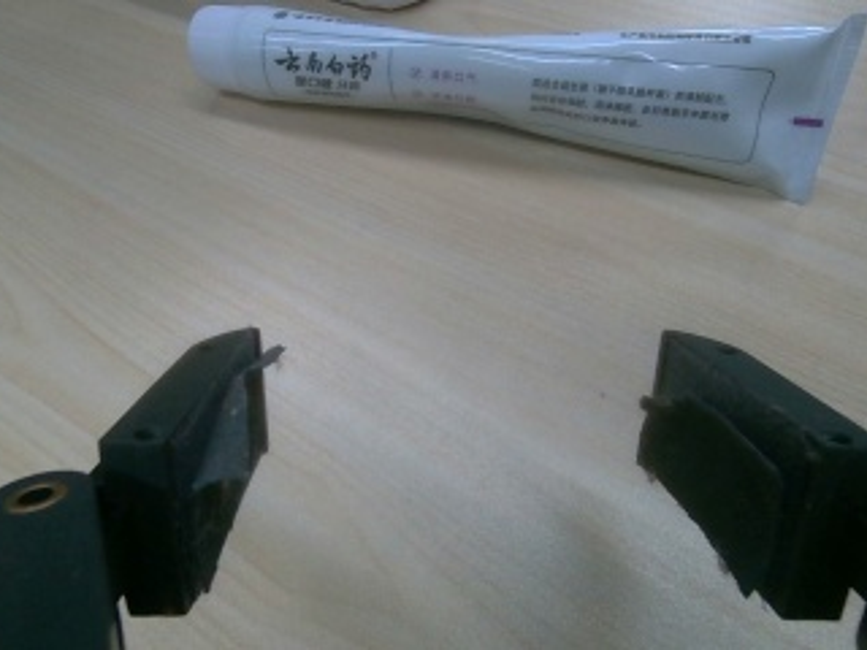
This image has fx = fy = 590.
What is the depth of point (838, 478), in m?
0.06
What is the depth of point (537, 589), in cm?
12.0
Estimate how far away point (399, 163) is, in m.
0.19
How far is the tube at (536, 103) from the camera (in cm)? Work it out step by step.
Actual span ≈ 16.5 cm
Opposite edges: (276, 100), (834, 108)
Span in pixels = √((834 - 276)² + (108 - 100)²) = 558 px
Depth = focal length × actual span / span in pixels = 590 × 16.5 / 558 = 17.4 cm
